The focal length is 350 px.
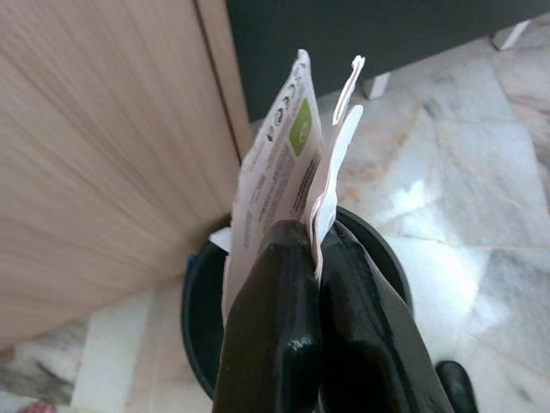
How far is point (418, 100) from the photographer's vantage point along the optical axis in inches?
33.63

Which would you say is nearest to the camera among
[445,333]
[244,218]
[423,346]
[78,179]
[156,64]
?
[423,346]

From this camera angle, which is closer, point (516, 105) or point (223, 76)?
point (223, 76)

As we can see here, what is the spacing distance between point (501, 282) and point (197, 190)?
0.648 metres

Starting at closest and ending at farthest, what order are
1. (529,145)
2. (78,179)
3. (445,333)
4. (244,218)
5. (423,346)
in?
(423,346)
(244,218)
(78,179)
(445,333)
(529,145)

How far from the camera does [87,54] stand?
0.183 metres

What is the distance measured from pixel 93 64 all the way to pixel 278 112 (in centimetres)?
12.6

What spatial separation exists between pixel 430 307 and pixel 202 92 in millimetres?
619

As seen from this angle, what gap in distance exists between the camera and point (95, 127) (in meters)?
0.228

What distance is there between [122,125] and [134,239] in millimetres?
197

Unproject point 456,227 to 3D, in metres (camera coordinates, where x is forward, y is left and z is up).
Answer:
(0.731, -0.384, -0.046)

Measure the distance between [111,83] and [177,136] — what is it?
0.250 ft

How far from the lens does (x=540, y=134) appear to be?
81.6cm

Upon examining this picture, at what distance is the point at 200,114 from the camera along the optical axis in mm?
266

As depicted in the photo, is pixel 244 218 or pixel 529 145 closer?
pixel 244 218

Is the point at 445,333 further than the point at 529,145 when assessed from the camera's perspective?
No

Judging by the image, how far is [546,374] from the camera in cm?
62.3

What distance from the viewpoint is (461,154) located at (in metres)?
0.799

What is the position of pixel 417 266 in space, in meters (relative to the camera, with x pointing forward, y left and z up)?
(0.701, -0.286, -0.123)

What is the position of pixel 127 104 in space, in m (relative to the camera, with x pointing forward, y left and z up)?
(0.225, 0.099, 0.067)

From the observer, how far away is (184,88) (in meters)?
0.235

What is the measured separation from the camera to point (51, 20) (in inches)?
6.33

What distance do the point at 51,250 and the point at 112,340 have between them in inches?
16.56
